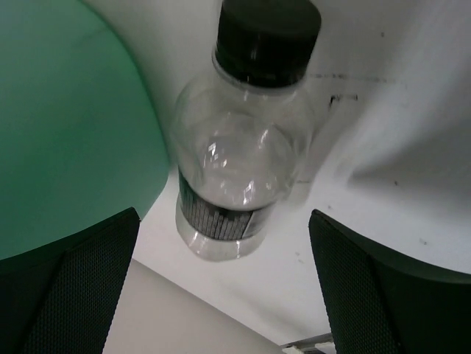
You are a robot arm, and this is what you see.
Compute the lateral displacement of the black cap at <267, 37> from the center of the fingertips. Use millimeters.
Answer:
Something like 14 mm to the right.
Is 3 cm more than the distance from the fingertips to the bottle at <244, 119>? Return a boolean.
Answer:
False
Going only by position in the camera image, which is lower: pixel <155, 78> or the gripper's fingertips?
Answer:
The gripper's fingertips are lower in the camera image.
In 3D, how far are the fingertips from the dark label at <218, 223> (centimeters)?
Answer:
I estimate 1.3 cm.
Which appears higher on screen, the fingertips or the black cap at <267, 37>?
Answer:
In the photo, the black cap at <267, 37> appears higher than the fingertips.
